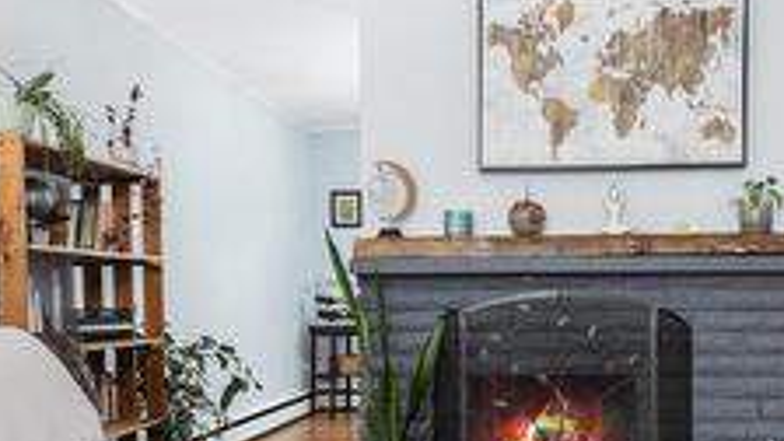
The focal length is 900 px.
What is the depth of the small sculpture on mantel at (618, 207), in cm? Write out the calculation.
Opposite edges: (615, 182), (617, 233)
Physical size ≈ 18.1 cm
Size in the image = √((617 − 615)² + (233 − 182)²) = 51 px
Distance from the camera = focal length × physical size ÷ size in the image = 900 × 18.1 ÷ 51 = 319.4 cm
